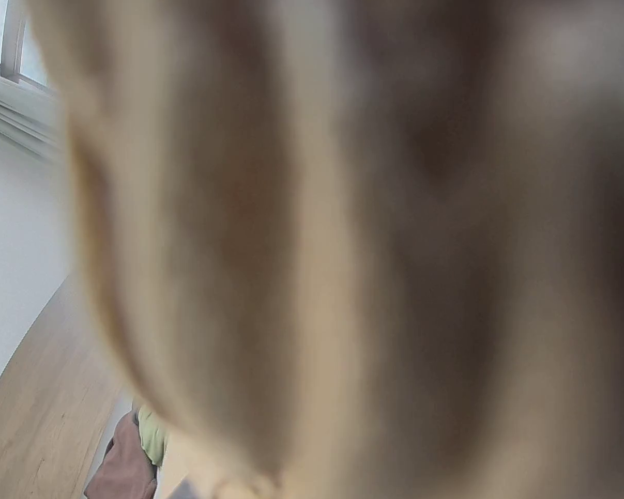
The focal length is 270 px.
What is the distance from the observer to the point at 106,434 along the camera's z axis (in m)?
0.568

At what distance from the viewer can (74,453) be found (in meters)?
0.473

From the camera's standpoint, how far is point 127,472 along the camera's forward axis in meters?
0.261

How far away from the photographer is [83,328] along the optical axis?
71.3 centimetres

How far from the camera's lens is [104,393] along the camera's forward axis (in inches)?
25.15

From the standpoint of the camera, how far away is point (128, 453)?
0.942ft
